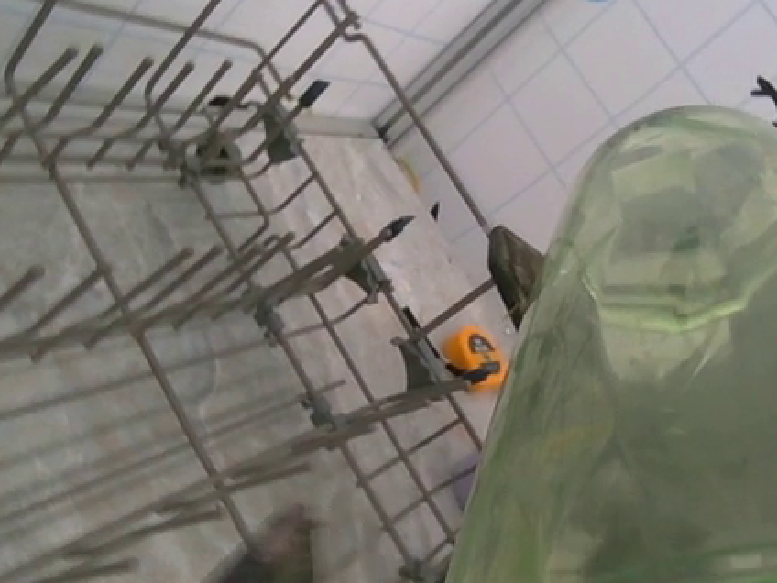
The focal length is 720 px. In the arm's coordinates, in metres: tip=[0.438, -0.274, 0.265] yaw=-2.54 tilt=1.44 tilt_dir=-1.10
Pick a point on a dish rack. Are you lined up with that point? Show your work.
Dish rack: pixel (112, 242)
Spot straight below the gripper: below the image
Gap right in the image: about -0.036 m
Gap up in the image: about 0.294 m
Image right, in the arm's axes = (cos(yaw), sin(yaw)) = (cos(-2.54), sin(-2.54)) = (-0.824, -0.566)
Image up, in the arm's axes = (-sin(yaw), cos(yaw)) = (0.566, -0.824)
Move = gap right * image right + gap up * image up = -0.036 * (-0.824, -0.566) + 0.294 * (0.566, -0.824) = (0.196, -0.222) m
New position = tip + move = (0.438, -0.274) + (0.196, -0.222) = (0.634, -0.496) m
Length of the move = sqrt(0.196^2 + (-0.222)^2) = 0.296 m
Lined up (within 0.02 m)? 0.296 >= 0.02, so no
